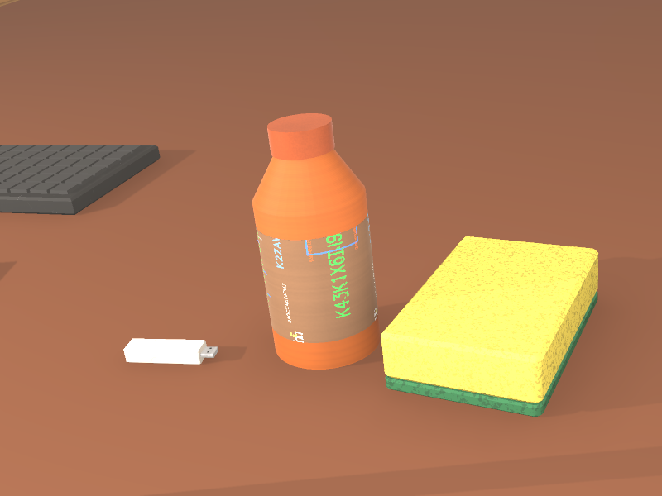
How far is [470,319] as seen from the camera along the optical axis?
1.287 ft

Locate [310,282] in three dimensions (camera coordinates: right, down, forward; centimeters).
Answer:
(-0.9, 1.6, 40.4)

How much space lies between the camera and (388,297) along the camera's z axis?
1.590 feet

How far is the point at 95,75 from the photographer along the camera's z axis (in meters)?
1.152

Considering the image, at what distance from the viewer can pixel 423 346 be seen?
14.99 inches

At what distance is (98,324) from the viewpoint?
19.43 inches

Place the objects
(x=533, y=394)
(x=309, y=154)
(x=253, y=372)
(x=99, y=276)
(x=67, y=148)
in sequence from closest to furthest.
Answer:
(x=533, y=394) → (x=309, y=154) → (x=253, y=372) → (x=99, y=276) → (x=67, y=148)

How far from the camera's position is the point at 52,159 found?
0.751m

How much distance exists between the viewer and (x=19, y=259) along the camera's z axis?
0.595m

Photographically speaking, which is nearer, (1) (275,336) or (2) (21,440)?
(2) (21,440)

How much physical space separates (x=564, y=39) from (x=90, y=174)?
0.608m

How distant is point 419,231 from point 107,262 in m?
0.206

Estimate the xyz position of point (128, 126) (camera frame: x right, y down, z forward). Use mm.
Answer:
(-207, -125, 892)

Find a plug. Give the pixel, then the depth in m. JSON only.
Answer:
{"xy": [168, 351], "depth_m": 0.441}

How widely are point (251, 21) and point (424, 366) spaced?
1.124 meters

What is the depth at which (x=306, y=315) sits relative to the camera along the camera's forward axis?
1.351ft

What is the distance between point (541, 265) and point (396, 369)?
0.097 metres

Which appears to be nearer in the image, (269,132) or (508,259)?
(269,132)
